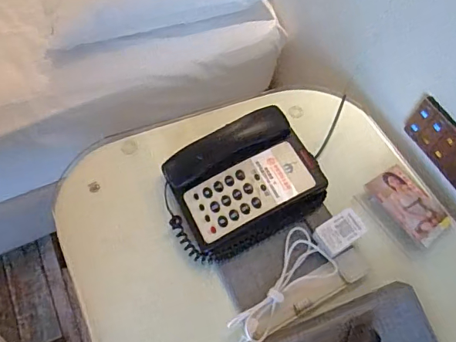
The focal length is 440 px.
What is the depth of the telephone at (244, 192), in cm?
66.0
